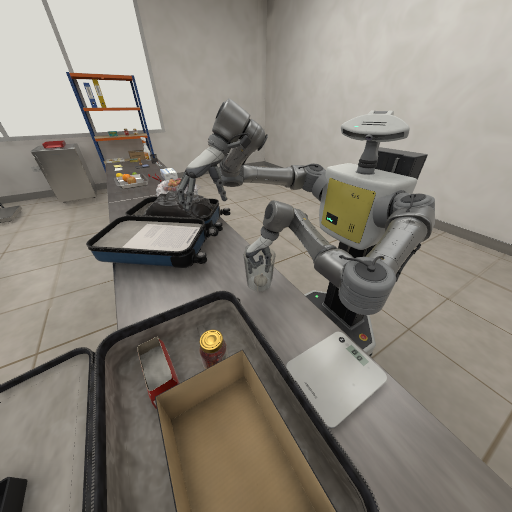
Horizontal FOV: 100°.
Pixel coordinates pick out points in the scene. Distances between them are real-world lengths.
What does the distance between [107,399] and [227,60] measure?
5.852m

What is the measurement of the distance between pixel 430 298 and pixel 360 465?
6.428ft

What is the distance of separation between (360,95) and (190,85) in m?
3.232

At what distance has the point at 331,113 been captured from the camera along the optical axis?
12.363 ft

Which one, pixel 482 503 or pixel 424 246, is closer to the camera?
pixel 482 503

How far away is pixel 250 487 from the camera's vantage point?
0.392 m

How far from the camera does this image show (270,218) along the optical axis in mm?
673

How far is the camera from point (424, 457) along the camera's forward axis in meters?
0.442

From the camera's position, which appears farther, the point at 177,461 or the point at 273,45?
the point at 273,45

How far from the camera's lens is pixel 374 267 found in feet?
1.466

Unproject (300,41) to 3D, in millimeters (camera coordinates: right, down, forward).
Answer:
(807, -3888, 3870)

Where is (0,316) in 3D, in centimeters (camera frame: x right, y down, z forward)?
(-208.2, 49.3, 174.0)

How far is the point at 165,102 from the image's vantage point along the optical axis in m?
4.215

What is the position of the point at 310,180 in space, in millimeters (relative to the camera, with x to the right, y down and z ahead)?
(247, -343, 969)

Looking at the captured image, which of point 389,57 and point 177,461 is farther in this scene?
point 389,57

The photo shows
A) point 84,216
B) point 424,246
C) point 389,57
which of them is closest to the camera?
point 424,246

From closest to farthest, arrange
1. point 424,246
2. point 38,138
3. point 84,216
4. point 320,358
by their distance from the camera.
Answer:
point 320,358 < point 424,246 < point 84,216 < point 38,138

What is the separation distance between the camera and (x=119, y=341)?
56.0 centimetres

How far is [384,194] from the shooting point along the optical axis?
728 mm

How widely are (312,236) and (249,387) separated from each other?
424mm

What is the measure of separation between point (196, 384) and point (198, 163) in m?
0.534

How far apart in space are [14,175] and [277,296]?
532.3cm

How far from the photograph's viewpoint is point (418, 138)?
9.199ft
